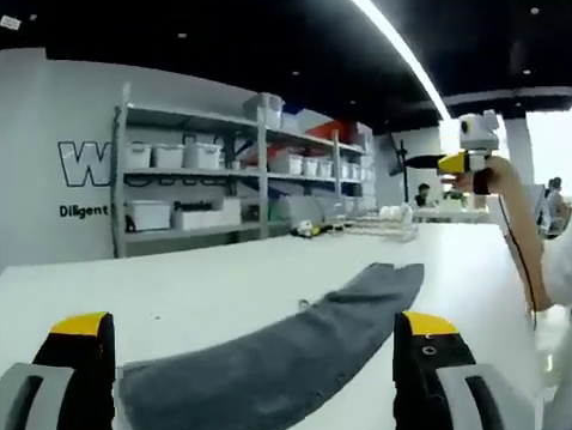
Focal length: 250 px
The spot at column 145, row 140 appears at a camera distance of 240.1 centimetres.
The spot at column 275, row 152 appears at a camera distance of 376.7 centimetres.
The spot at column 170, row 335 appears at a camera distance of 39.2 centimetres.
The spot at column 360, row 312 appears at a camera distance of 49.3 centimetres.
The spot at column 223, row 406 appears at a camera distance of 22.3 centimetres.
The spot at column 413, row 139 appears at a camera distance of 565.1 centimetres.
